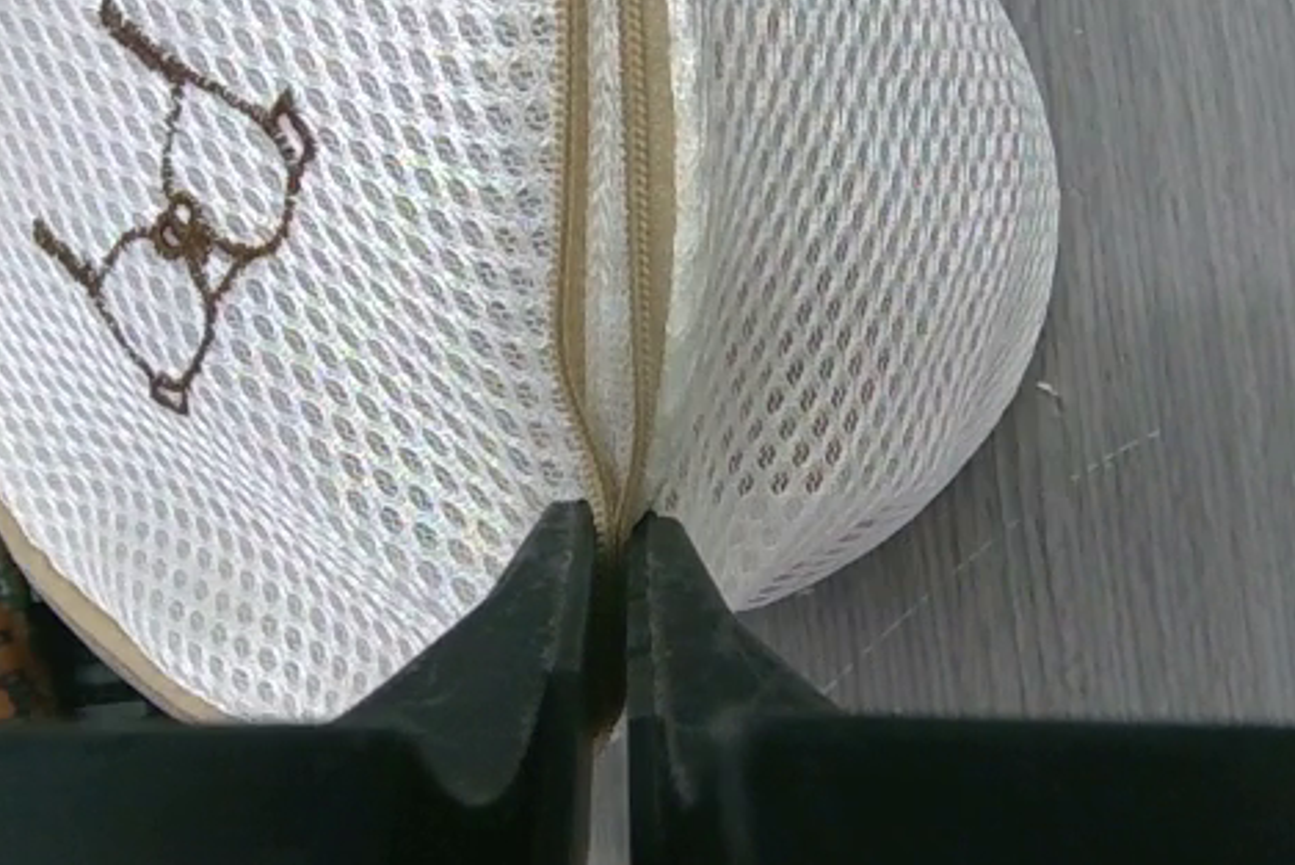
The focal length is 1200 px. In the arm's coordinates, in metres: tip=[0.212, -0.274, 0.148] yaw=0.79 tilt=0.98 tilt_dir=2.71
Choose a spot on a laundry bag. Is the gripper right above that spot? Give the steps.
Laundry bag: pixel (459, 136)
Going straight down, the gripper lands at: (885, 483)
Offset right in the image ~ -0.010 m
Offset up in the image ~ 0.047 m
Image right, in the arm's axes = (cos(yaw), sin(yaw)) = (cos(0.79), sin(0.79)) = (0.704, 0.710)
Image up, in the arm's axes = (-sin(yaw), cos(yaw)) = (-0.710, 0.704)
Move = offset right * image right + offset up * image up = -0.010 * (0.704, 0.710) + 0.047 * (-0.710, 0.704) = (-0.040, 0.026) m
Target = tip + move = (0.212, -0.274) + (-0.040, 0.026) = (0.172, -0.248) m
Length of the move = sqrt((-0.040)**2 + 0.026**2) = 0.048 m
Lined up (within 0.02 m)? 0.048 >= 0.02, so no
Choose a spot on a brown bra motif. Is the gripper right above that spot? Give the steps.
Brown bra motif: pixel (183, 236)
Going straight down, the gripper lands at: (885, 483)
Offset right in the image ~ -0.057 m
Offset up in the image ~ 0.039 m
Image right, in the arm's axes = (cos(yaw), sin(yaw)) = (cos(0.79), sin(0.79)) = (0.704, 0.710)
Image up, in the arm's axes = (-sin(yaw), cos(yaw)) = (-0.710, 0.704)
Move = offset right * image right + offset up * image up = -0.057 * (0.704, 0.710) + 0.039 * (-0.710, 0.704) = (-0.068, -0.013) m
Target = tip + move = (0.212, -0.274) + (-0.068, -0.013) = (0.144, -0.287) m
Length of the move = sqrt((-0.068)**2 + (-0.013)**2) = 0.069 m
Lined up (within 0.02 m)? 0.069 >= 0.02, so no
